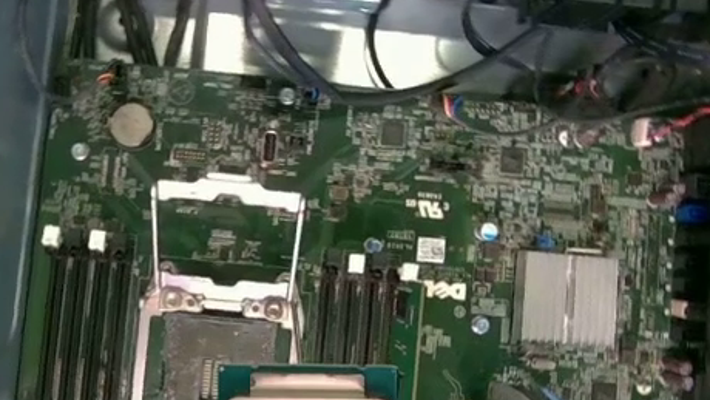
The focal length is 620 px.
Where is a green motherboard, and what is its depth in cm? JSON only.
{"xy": [479, 258], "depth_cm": 28.8}
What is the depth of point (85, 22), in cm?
30.6
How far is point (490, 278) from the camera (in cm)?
28.7
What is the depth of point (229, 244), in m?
0.286
